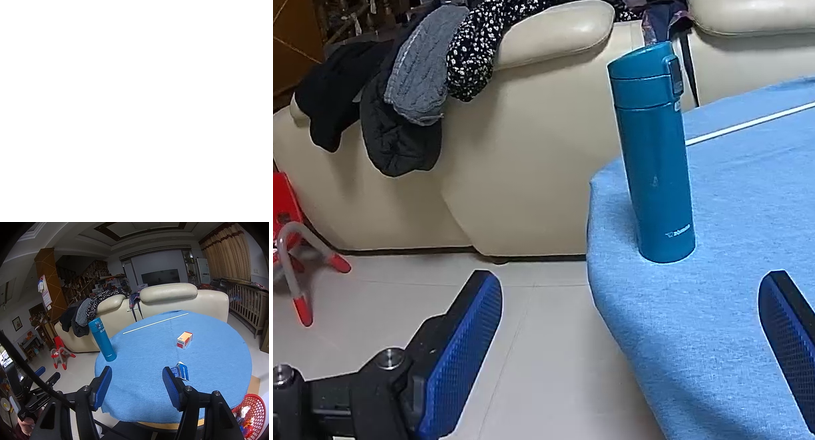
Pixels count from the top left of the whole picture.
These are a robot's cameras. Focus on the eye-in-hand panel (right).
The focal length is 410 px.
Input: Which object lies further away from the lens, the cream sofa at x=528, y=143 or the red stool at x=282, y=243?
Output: The red stool.
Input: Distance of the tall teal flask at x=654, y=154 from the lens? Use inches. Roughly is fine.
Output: 14 in.
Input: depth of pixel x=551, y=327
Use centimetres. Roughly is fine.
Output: 122 cm.
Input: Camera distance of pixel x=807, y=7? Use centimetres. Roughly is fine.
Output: 66 cm.
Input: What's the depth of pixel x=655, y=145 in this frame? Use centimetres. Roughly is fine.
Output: 36 cm.
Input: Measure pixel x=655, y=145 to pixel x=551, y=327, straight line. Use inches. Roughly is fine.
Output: 37 in.
